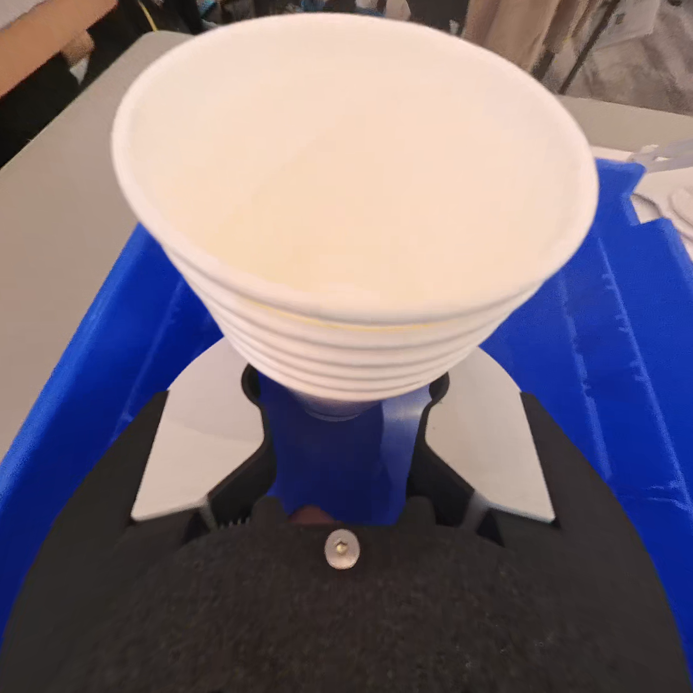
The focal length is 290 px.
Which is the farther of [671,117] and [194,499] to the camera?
[671,117]

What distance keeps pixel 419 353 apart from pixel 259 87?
0.077 metres

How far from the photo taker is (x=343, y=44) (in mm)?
74

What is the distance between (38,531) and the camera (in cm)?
8.1

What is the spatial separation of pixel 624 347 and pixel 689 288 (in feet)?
0.097

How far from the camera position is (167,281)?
120 millimetres

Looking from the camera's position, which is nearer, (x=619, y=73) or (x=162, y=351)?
(x=162, y=351)

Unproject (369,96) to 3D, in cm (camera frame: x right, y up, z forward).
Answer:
(0.6, 6.7, 7.8)

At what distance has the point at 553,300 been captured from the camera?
171 mm

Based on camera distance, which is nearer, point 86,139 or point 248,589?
point 248,589

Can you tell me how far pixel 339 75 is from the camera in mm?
76

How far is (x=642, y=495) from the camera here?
0.113 m

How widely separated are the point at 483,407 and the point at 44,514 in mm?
128

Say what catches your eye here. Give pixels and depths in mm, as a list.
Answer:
- blue bin (607,337): 137 mm

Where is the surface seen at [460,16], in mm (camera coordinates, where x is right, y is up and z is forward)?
(437, 1263, 1111)

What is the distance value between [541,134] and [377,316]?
0.060 metres

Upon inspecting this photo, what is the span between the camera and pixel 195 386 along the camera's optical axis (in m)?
0.089

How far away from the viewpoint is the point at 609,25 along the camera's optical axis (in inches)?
55.63
